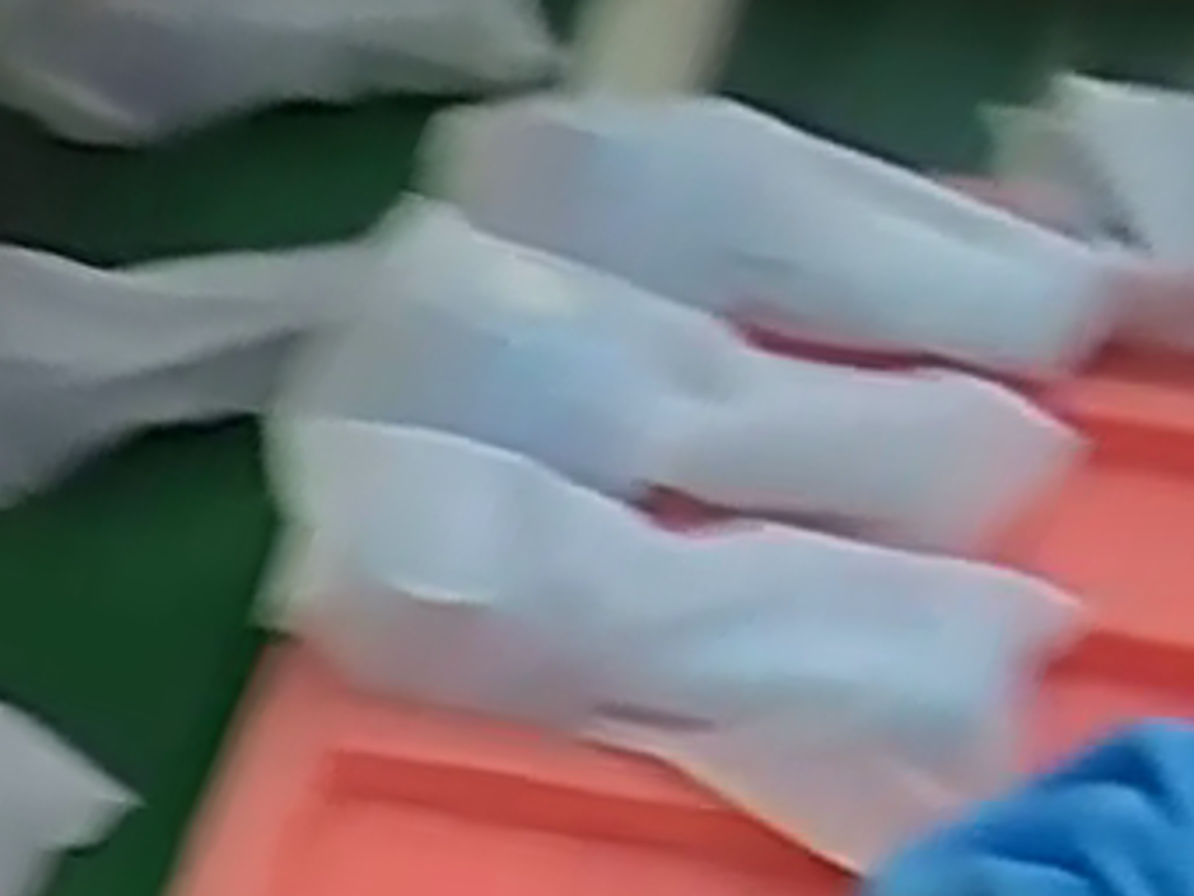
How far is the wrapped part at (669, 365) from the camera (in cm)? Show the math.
Endpoints: (275, 401), (1077, 442)
Physical span ≈ 21.3 cm
Span in the image = √((1077 − 275)² + (442 − 401)²) = 803 px
Focal length ≈ 2350 px
Depth = focal length × physical span / span in the image = 2350 × 21.3 / 803 = 62.3 cm
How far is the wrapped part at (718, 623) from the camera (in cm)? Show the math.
Endpoints: (280, 555), (1016, 733)
Physical span ≈ 18.7 cm
Span in the image = √((1016 − 280)² + (733 − 555)²) = 757 px
Depth = focal length × physical span / span in the image = 2350 × 18.7 / 757 = 58.1 cm
